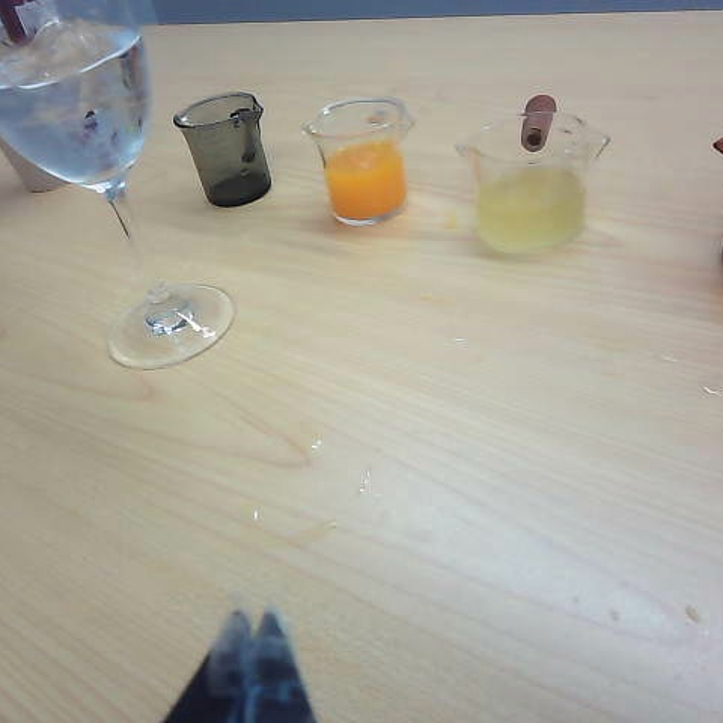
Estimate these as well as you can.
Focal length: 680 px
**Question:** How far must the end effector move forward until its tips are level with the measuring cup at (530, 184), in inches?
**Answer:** 12.1 inches in the pointing direction.

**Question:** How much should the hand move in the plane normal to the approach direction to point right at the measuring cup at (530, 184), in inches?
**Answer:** Go 4.6 inches to the right and 1.3 inches down.

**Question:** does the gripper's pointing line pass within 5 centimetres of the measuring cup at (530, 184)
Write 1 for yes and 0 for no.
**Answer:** 0

